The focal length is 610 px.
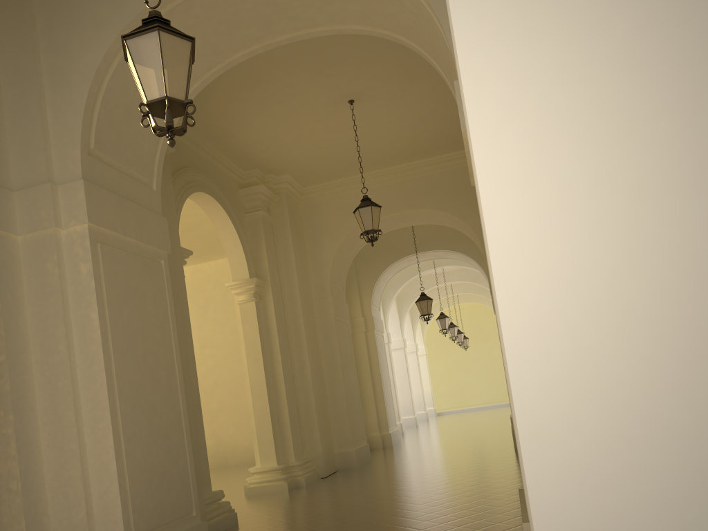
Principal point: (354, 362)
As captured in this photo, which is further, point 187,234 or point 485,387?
point 485,387

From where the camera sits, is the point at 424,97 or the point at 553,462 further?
the point at 424,97

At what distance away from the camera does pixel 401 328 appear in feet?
89.8

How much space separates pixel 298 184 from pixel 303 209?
713mm

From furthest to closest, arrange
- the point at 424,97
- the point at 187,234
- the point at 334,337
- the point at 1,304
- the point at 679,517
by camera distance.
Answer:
the point at 187,234, the point at 334,337, the point at 424,97, the point at 1,304, the point at 679,517

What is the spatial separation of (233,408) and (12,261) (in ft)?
45.7

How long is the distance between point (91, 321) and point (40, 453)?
1.33 m

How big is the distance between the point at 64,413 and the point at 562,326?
5.98 m

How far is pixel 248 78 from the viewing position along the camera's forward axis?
9176 mm

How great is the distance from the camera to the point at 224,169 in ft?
39.0

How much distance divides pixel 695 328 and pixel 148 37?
4.08 meters

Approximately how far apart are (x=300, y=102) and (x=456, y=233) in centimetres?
868

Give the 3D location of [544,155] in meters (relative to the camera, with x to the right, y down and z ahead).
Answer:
(0.14, -0.15, 0.43)

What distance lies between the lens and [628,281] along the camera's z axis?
415 mm

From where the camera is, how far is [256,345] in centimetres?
1218

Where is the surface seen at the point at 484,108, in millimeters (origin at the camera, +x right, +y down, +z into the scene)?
(95, -185, 442)

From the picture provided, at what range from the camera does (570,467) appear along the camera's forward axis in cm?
42

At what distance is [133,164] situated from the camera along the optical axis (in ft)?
21.8

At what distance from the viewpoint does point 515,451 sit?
12.8 meters

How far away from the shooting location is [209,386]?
64.5ft

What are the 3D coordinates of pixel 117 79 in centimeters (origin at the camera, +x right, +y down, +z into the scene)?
(-237, -283, 607)

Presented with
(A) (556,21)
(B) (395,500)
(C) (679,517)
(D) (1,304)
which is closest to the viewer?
(C) (679,517)
